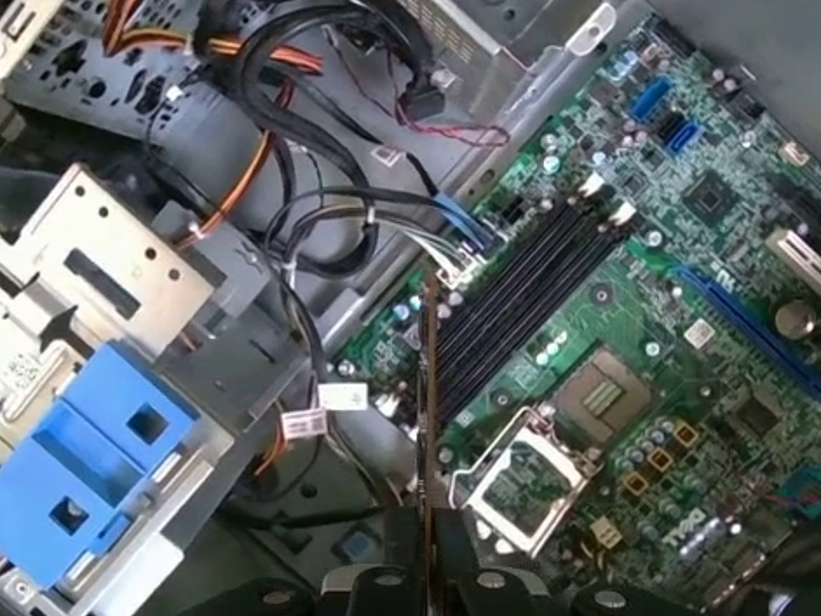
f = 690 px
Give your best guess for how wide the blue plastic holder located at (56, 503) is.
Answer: about 40 mm
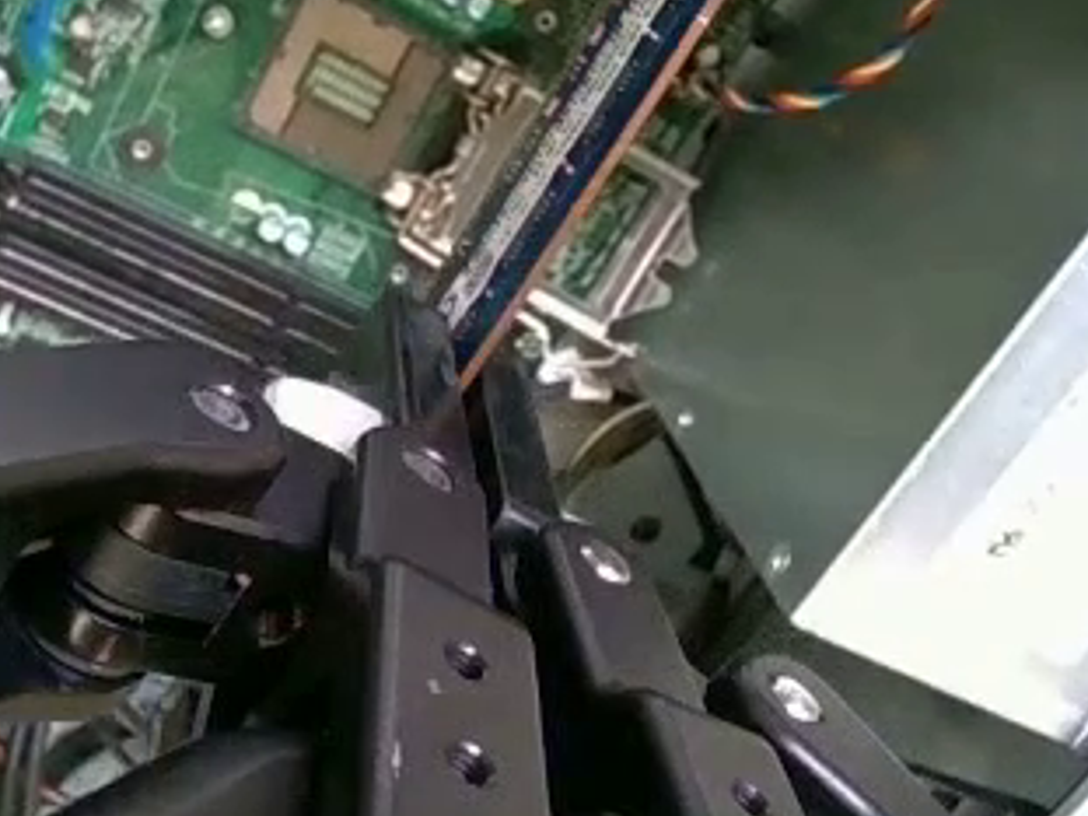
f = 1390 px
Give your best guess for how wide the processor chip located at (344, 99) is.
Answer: about 42 mm
